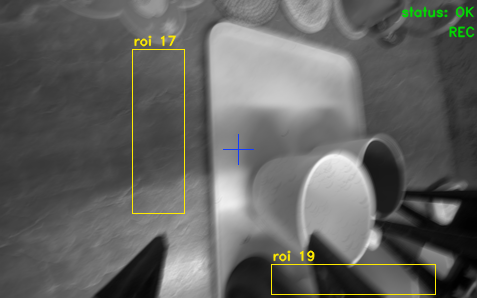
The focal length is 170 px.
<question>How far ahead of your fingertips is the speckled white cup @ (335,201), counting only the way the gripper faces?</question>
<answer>About 3.0 inches along the axis.</answer>
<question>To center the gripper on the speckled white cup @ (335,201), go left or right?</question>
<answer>Confirmed: right.</answer>
